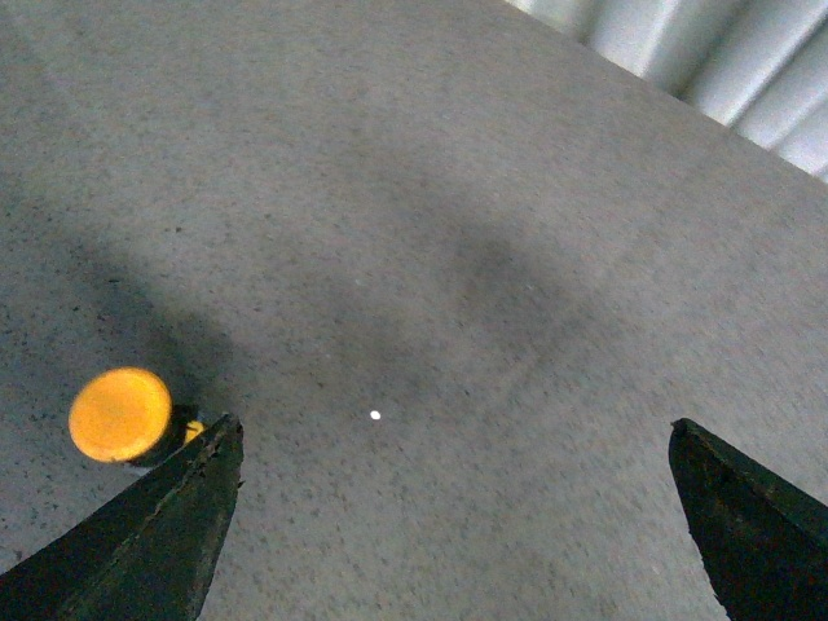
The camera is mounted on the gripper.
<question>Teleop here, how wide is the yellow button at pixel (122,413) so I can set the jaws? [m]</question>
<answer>0.039 m</answer>
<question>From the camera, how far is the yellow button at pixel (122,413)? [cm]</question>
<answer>20.5 cm</answer>
